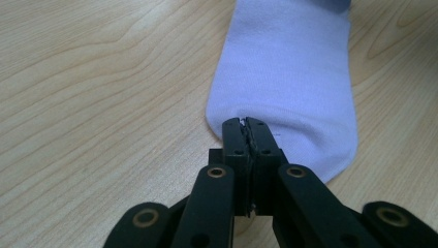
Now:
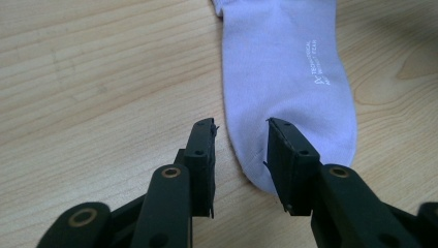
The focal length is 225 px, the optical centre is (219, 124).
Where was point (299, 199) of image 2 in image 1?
on the gripper
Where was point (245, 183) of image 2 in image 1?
out of view
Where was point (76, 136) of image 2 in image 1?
out of view
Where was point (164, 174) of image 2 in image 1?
on the gripper
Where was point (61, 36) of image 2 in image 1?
out of view
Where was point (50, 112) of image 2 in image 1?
out of view
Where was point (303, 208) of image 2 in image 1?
on the gripper
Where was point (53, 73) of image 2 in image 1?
out of view
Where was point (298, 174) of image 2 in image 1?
on the gripper
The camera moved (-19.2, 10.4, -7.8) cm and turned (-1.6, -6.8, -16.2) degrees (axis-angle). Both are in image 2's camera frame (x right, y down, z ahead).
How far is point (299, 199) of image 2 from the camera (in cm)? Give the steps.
In image 1: it moves with the camera, so can't triangulate
Depth by eye ≈ 7.6 cm
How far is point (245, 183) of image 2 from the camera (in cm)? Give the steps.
In image 1: out of view, so can't triangulate
Depth by eye ≈ 11.9 cm
